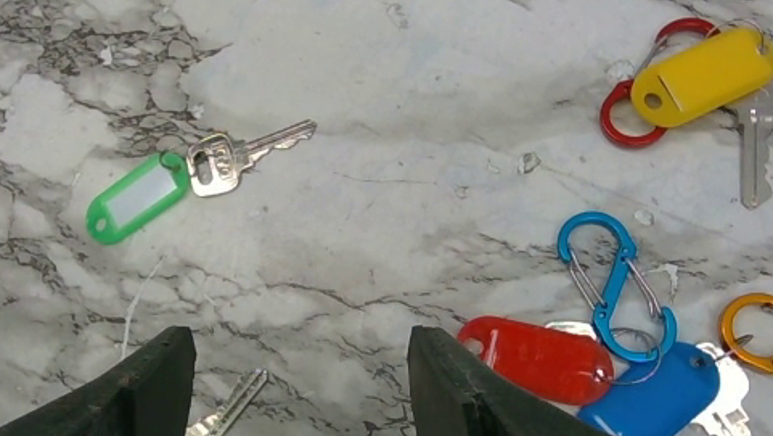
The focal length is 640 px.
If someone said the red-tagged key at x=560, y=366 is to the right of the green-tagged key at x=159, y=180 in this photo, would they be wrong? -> no
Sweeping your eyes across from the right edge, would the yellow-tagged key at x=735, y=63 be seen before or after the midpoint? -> before
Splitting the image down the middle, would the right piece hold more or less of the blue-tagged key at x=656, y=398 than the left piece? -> more
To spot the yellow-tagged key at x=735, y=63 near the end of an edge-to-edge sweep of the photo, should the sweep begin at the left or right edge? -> left
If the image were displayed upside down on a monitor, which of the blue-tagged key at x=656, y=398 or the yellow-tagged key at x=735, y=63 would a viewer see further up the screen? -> the blue-tagged key
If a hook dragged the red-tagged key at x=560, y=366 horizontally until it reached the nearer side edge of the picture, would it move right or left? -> right
